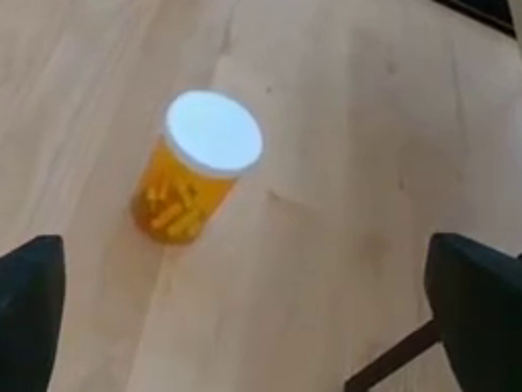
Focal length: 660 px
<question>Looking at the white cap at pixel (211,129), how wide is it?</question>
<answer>Maybe 43mm.</answer>
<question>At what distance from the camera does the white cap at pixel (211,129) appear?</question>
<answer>Its depth is about 286mm.</answer>
